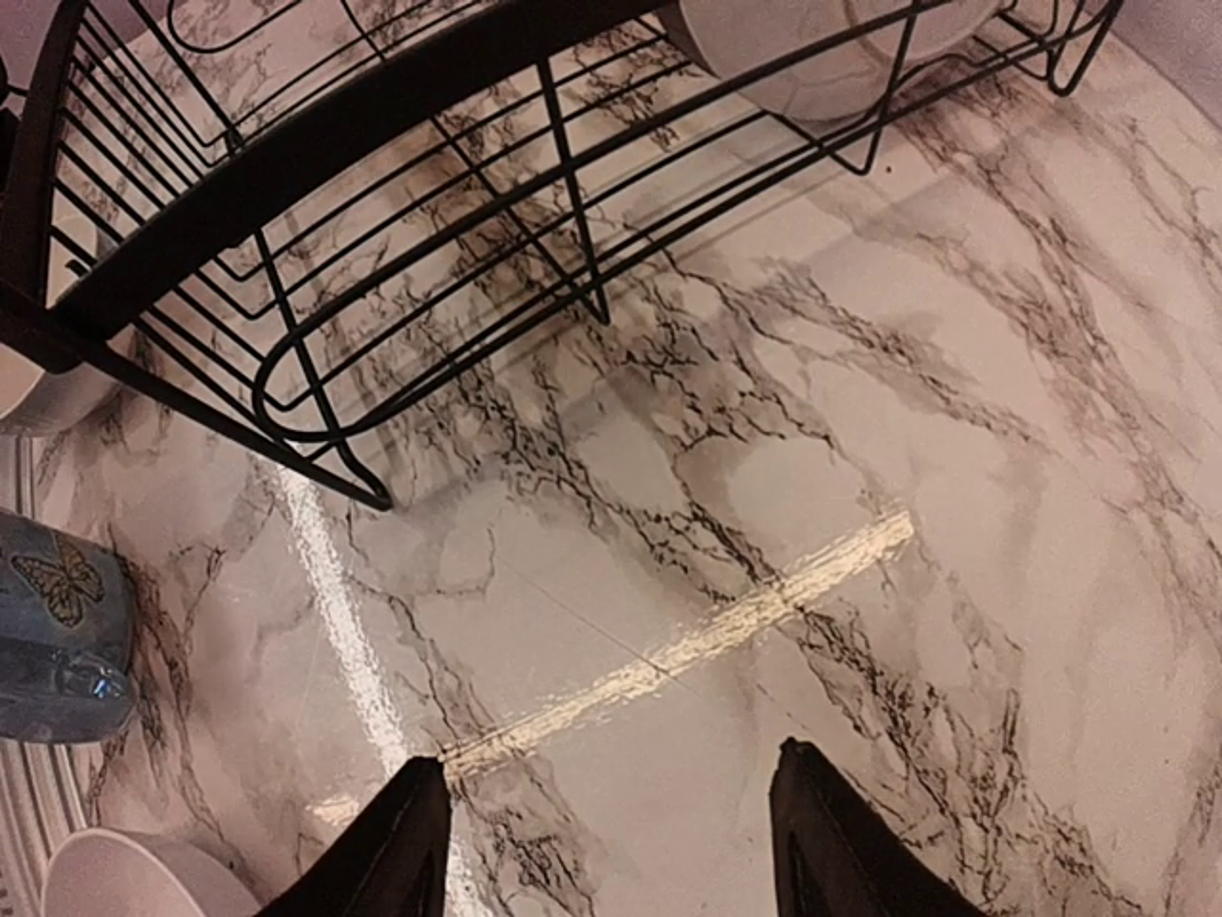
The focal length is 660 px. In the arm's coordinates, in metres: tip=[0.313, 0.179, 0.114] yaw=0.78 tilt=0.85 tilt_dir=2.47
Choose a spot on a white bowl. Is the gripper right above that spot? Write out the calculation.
White bowl: pixel (107, 874)
Spot straight below the gripper: (653, 742)
Offset right in the image ≈ -0.201 m
Offset up in the image ≈ -0.073 m
Image right, in the arm's axes = (cos(yaw), sin(yaw)) = (cos(0.78), sin(0.78)) = (0.711, 0.703)
Image up, in the arm's axes = (-sin(yaw), cos(yaw)) = (-0.703, 0.711)
Move = offset right × image right + offset up × image up = -0.201 × (0.711, 0.703) + (-0.073) × (-0.703, 0.711) = (-0.092, -0.193) m
Target = tip + move = (0.313, 0.179) + (-0.092, -0.193) = (0.221, -0.014) m
Distance to move = √((-0.092)² + (-0.193)²) = 0.214 m
Lined up (within 0.02 m)? 0.214 ≥ 0.02, so no
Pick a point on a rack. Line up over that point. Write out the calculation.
Rack: pixel (319, 239)
Spot straight below the gripper: (653, 742)
Offset right in the image ≈ -0.151 m
Offset up in the image ≈ 0.217 m
Image right, in the arm's axes = (cos(yaw), sin(yaw)) = (cos(0.78), sin(0.78)) = (0.711, 0.703)
Image up, in the arm's axes = (-sin(yaw), cos(yaw)) = (-0.703, 0.711)
Move = offset right × image right + offset up × image up = -0.151 × (0.711, 0.703) + 0.217 × (-0.703, 0.711) = (-0.260, 0.048) m
Target = tip + move = (0.313, 0.179) + (-0.260, 0.048) = (0.053, 0.227) m
Distance to move = √((-0.260)² + 0.048²) = 0.264 m
Lined up already (within 0.02 m)? 0.264 ≥ 0.02, so no
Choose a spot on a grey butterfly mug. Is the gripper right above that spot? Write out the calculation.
Grey butterfly mug: pixel (65, 593)
Spot straight below the gripper: (653, 742)
Offset right in the image ≈ -0.223 m
Offset up in the image ≈ 0.036 m
Image right, in the arm's axes = (cos(yaw), sin(yaw)) = (cos(0.78), sin(0.78)) = (0.711, 0.703)
Image up, in the arm's axes = (-sin(yaw), cos(yaw)) = (-0.703, 0.711)
Move = offset right × image right + offset up × image up = -0.223 × (0.711, 0.703) + 0.036 × (-0.703, 0.711) = (-0.184, -0.131) m
Target = tip + move = (0.313, 0.179) + (-0.184, -0.131) = (0.129, 0.048) m
Distance to move = √((-0.184)² + (-0.131)²) = 0.226 m
Lined up (within 0.02 m)? 0.226 ≥ 0.02, so no
